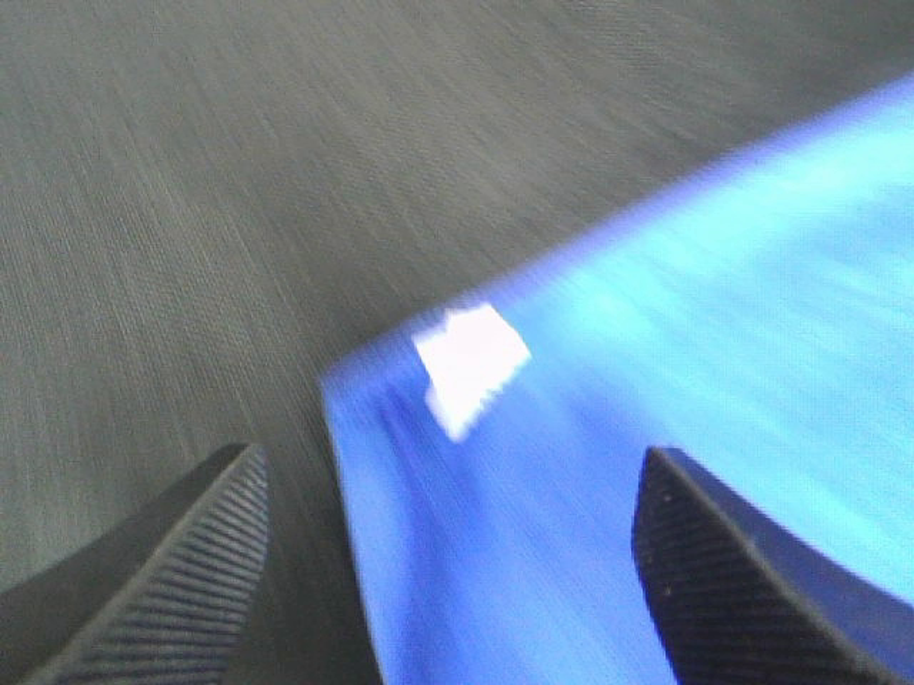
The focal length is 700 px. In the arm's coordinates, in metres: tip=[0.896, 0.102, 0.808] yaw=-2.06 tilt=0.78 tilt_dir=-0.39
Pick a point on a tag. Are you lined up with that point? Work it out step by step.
Tag: at (469, 364)
Where the gripper would land if lowered straight down: (472, 537)
Error right in the picture ≈ 0.000 m
Error up in the picture ≈ 0.047 m
Picture right, in the arm's axes = (cos(yaw), sin(yaw)) = (cos(-2.06), sin(-2.06)) = (-0.470, -0.883)
Picture up, in the arm's axes = (-sin(yaw), cos(yaw)) = (0.883, -0.470)
Move = error right × picture right + error up × picture up = 0.000 × (-0.470, -0.883) + 0.047 × (0.883, -0.470) = (0.042, -0.022) m
Target = tip + move = (0.896, 0.102) + (0.042, -0.022) = (0.938, 0.080) m
Length of the move = √(0.042² + (-0.022)²) = 0.047 m
Lined up (within 0.02 m)? 0.047 ≥ 0.02, so no
